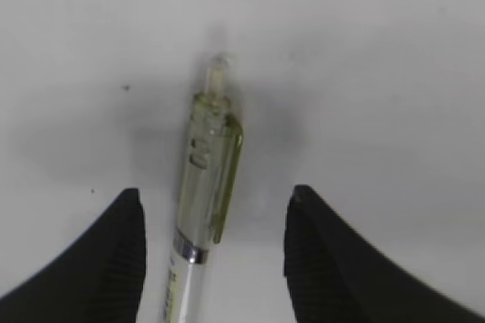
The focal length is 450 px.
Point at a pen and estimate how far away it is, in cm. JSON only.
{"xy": [211, 151], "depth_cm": 12.6}
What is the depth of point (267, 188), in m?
0.140
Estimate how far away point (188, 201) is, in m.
0.134
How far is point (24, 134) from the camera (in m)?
0.138
